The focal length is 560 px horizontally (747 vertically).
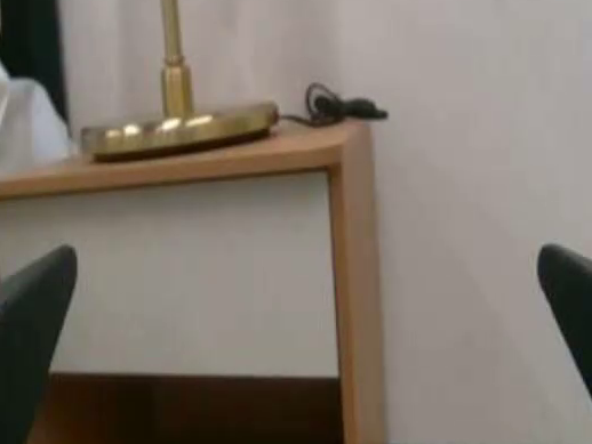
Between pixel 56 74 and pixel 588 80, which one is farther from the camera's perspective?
pixel 56 74

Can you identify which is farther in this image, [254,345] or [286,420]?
[286,420]

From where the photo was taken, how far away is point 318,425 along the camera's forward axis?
33.74 inches

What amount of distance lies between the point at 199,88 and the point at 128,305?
36.8 centimetres

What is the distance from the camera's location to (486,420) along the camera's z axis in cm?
83.3

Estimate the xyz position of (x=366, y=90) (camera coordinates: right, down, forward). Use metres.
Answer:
(0.096, -0.137, 0.794)

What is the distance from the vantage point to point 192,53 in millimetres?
839

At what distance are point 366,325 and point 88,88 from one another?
21.35 inches

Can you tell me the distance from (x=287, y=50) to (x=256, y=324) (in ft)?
1.260

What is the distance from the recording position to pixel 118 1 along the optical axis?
2.782ft

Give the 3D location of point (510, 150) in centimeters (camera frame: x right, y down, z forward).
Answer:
(28.3, -7.1, 76.7)

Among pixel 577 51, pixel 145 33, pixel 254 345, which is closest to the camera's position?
pixel 254 345

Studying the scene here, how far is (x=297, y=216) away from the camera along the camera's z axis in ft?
1.626

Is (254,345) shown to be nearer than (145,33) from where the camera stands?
Yes

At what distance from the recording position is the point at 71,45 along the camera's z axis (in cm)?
87.5

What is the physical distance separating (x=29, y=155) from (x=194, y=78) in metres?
0.254

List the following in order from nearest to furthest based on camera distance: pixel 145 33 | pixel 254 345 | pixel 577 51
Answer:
pixel 254 345
pixel 577 51
pixel 145 33

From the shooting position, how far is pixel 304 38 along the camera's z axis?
0.799 m

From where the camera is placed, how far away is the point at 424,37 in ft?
2.512

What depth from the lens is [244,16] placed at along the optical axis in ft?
2.668

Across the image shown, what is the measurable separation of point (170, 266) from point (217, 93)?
358 millimetres

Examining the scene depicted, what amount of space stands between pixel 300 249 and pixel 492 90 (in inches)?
15.40

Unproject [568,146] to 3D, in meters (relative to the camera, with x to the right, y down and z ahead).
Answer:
(0.352, -0.073, 0.751)
